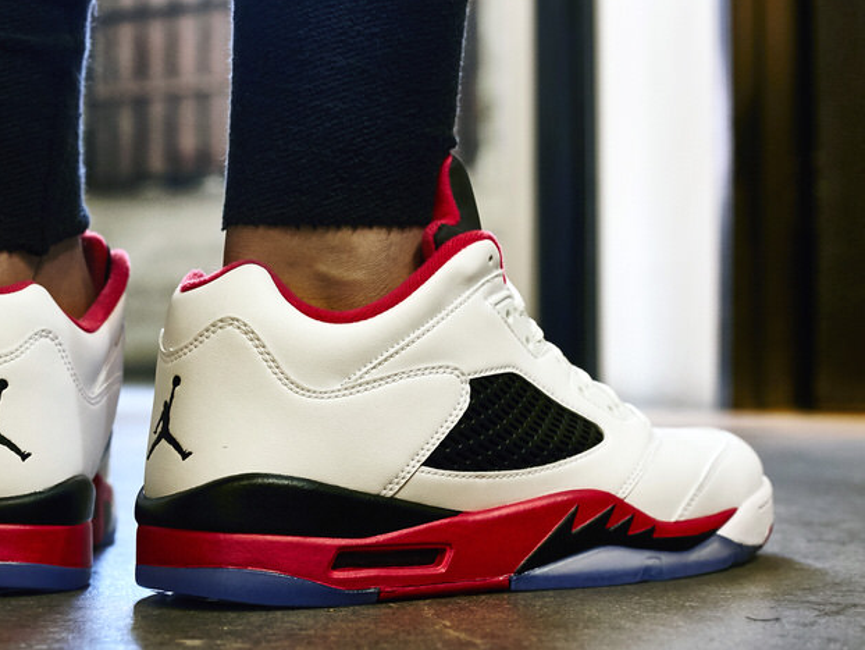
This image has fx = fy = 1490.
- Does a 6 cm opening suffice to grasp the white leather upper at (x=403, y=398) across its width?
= No
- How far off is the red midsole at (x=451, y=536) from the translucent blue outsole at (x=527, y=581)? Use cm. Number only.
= 4.5
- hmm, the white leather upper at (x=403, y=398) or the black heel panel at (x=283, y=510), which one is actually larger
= white leather upper
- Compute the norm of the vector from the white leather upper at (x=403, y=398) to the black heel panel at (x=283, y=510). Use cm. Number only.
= 7.1
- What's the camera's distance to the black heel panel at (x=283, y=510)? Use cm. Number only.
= 61.3
